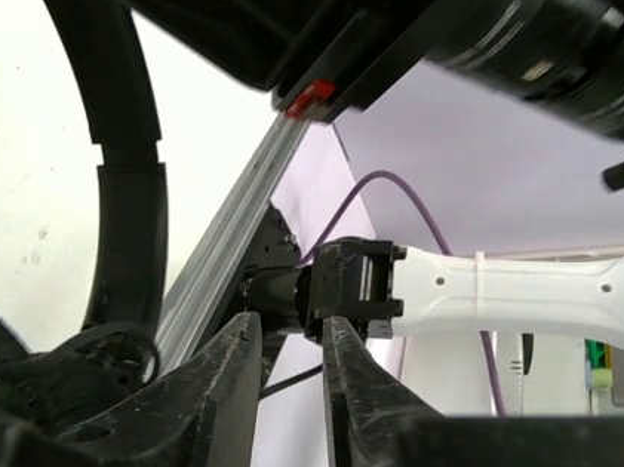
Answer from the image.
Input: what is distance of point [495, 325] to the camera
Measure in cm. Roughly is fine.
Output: 44
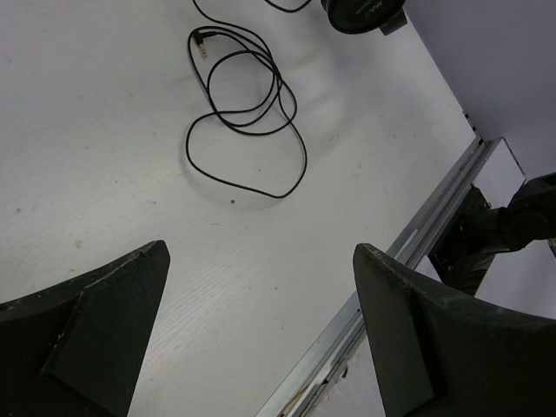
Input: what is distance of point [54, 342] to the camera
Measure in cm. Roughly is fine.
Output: 7
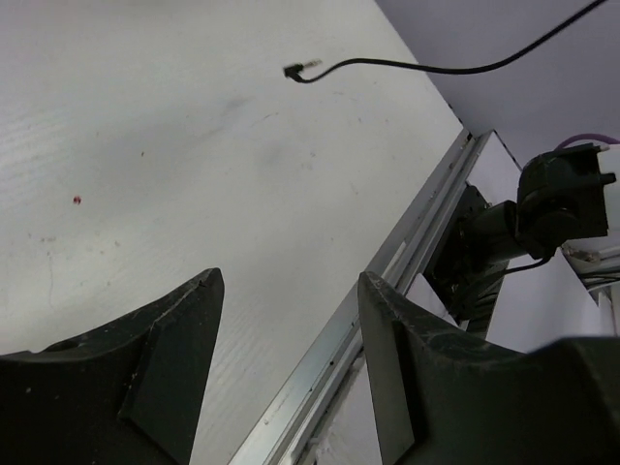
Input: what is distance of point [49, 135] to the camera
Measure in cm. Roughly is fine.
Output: 22
